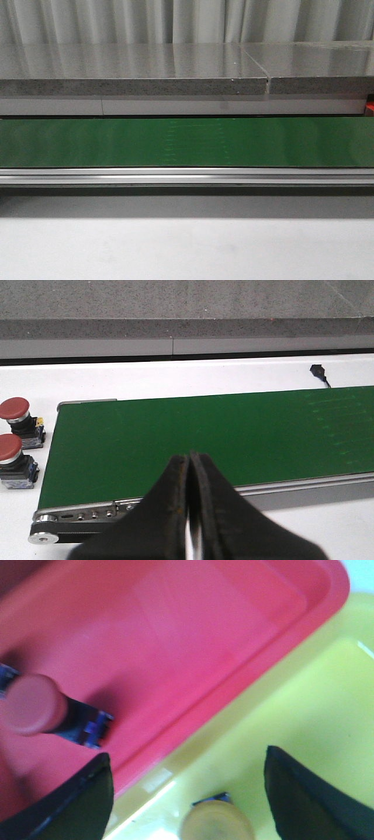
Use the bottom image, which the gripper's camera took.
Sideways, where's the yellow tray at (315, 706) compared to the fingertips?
3.8 inches right.

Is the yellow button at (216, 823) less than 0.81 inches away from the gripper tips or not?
No.

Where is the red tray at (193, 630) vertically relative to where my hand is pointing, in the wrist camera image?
1.3 inches up.

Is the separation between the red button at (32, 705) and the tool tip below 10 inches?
Yes.

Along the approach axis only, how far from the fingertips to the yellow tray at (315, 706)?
Roughly 4.3 inches.

